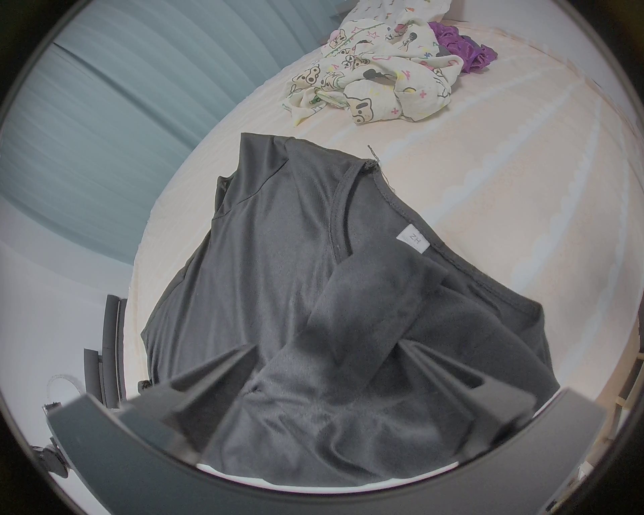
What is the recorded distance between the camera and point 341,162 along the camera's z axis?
151mm

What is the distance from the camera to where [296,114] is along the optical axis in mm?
241

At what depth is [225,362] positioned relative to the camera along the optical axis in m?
0.07

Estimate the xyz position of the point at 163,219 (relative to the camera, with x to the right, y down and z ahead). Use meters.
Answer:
(-0.634, -0.156, 0.537)

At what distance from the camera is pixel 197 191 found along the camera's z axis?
0.39 meters

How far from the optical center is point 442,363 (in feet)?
0.20

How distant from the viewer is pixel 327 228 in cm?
14.1

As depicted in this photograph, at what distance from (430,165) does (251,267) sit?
7.87 inches

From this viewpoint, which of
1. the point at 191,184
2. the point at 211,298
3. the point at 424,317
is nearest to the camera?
the point at 424,317

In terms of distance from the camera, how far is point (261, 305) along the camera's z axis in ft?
0.50

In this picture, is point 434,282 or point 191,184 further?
point 191,184

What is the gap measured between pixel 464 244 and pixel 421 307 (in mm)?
57

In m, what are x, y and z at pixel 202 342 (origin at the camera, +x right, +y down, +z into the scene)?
(-0.150, 0.106, 0.179)

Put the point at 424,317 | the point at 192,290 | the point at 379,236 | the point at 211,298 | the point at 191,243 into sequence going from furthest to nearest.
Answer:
the point at 191,243
the point at 192,290
the point at 211,298
the point at 379,236
the point at 424,317

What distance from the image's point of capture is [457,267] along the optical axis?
0.10 m

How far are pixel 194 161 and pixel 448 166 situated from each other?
0.92 metres

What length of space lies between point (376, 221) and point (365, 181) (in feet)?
0.14

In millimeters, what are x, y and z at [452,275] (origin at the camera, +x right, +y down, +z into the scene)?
(83, 11, 94)

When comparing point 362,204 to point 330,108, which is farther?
point 330,108

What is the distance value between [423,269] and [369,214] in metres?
0.06

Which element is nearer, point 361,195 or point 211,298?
point 361,195

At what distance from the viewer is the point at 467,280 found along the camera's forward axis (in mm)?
89

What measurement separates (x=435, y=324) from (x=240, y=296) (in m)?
0.17
